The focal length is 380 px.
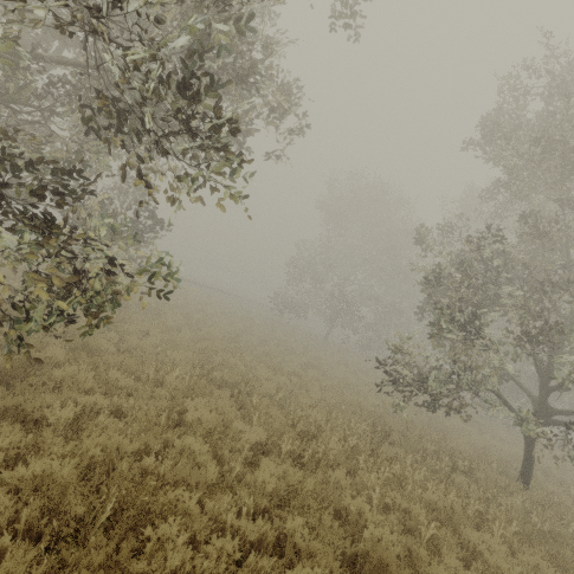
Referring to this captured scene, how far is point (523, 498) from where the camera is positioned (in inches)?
393

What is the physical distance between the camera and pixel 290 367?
53.4 ft

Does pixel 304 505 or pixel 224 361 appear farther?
pixel 224 361

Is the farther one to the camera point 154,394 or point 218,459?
point 154,394

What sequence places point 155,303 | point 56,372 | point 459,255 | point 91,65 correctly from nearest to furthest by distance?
point 56,372 < point 91,65 < point 459,255 < point 155,303

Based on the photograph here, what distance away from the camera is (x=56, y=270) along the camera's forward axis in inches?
210

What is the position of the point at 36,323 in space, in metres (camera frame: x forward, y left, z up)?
(5.65, 3.48, -0.48)

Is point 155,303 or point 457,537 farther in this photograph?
point 155,303

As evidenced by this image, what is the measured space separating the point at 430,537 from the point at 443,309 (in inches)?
209

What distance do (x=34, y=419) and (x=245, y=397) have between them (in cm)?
522

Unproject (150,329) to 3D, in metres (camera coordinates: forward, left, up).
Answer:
(13.20, 4.48, -1.35)

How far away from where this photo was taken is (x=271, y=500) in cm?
649

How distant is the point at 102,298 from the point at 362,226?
33.4 m

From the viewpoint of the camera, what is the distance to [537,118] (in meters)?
12.0

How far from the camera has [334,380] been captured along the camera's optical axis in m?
17.0

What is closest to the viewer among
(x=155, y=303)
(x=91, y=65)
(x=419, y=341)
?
(x=91, y=65)

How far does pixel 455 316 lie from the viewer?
391 inches

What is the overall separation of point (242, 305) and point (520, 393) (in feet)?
85.9

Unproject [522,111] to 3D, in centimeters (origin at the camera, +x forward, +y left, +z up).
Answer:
(1221, -830, 616)

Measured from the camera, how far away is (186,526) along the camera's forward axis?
483 cm

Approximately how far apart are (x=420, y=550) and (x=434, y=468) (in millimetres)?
5401

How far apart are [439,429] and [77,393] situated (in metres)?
14.0

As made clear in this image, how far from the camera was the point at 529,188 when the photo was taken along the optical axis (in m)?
12.2
